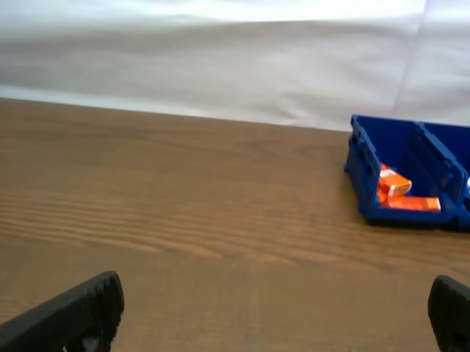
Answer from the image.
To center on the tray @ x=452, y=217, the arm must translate right.
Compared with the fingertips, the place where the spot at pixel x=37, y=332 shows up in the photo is lower.
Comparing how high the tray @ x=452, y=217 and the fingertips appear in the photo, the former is higher.
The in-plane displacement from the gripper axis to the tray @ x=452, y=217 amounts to 192 millimeters right and 127 millimeters down.
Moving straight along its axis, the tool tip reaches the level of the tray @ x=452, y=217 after 241 millimeters.
